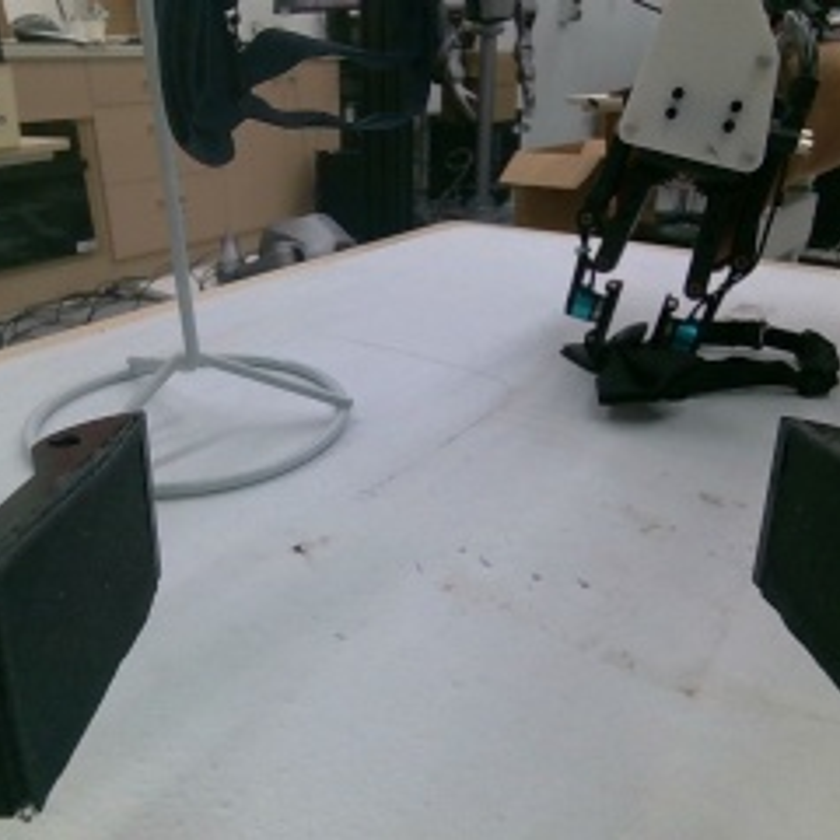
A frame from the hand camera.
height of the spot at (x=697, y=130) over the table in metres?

roughly 0.117 metres

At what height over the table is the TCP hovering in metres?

roughly 0.087 metres

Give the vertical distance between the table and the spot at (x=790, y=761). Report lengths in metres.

roughly 0.000 metres

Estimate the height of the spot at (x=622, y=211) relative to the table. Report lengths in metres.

roughly 0.079 metres

